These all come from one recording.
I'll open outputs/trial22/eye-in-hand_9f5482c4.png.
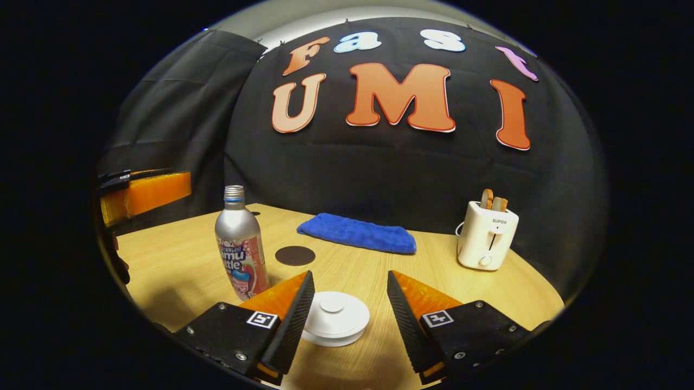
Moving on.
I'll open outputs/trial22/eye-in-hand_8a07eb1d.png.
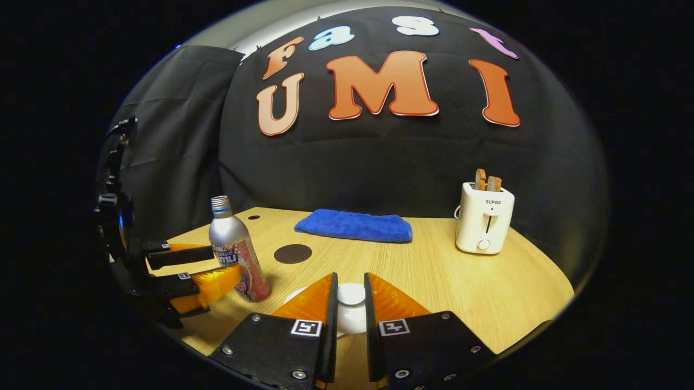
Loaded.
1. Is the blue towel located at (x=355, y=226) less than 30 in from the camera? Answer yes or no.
Yes
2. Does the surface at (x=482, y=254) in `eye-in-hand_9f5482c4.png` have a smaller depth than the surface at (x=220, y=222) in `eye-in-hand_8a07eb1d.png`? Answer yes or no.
No
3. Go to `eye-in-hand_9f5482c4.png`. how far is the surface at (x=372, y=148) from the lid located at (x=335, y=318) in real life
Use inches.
21 in
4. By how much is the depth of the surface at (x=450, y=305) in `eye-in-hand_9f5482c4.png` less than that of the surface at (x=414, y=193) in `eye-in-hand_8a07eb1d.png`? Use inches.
19 in
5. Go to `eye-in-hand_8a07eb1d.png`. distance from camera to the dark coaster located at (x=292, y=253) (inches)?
16 in
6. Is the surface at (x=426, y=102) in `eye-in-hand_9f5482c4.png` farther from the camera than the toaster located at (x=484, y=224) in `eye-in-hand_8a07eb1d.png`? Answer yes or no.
Yes
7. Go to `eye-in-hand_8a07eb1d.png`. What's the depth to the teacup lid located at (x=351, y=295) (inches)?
5 in
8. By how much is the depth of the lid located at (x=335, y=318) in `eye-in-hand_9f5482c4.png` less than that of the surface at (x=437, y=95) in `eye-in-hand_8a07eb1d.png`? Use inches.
9 in
